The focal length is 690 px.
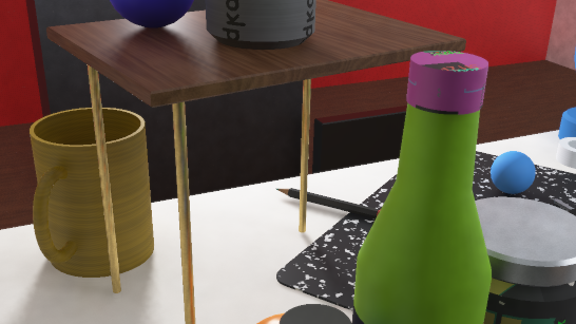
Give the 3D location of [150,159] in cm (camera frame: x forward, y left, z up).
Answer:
(235.2, 46.5, 0.7)

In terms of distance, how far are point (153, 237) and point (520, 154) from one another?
360 mm

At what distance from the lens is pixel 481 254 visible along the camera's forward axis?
290mm

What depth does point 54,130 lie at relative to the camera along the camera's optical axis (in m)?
0.559

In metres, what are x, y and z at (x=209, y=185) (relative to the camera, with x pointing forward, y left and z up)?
(2.486, 0.282, -0.084)

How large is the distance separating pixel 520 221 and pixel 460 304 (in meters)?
0.102

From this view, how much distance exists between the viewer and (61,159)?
502 millimetres

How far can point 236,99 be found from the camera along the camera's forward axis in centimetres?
240.8

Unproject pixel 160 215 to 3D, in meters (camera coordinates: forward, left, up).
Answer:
(0.637, 0.117, -0.050)

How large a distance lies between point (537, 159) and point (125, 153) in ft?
1.574

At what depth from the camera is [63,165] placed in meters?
0.503

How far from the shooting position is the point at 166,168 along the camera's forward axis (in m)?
2.389

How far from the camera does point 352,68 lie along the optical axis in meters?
0.394

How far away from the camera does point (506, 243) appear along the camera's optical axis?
0.344 meters

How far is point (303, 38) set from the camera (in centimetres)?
40.8
